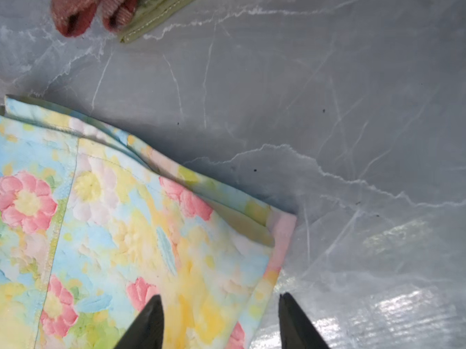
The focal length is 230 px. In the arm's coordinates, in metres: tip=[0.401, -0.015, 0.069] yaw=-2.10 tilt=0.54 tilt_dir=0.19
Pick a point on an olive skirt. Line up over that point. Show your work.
Olive skirt: pixel (170, 0)
Where the gripper would land: (251, 252)
Gap right in the image ≈ -0.051 m
Gap up in the image ≈ 0.149 m
Image right, in the arm's axes = (cos(yaw), sin(yaw)) = (cos(-2.10), sin(-2.10)) = (-0.505, -0.863)
Image up, in the arm's axes = (-sin(yaw), cos(yaw)) = (0.863, -0.505)
Move = gap right * image right + gap up * image up = -0.051 * (-0.505, -0.863) + 0.149 * (0.863, -0.505) = (0.154, -0.031) m
Target = tip + move = (0.401, -0.015) + (0.154, -0.031) = (0.555, -0.046) m
Distance to move = sqrt(0.154^2 + (-0.031)^2) = 0.157 m
Lined up already (within 0.02 m)? 0.157 >= 0.02, so no
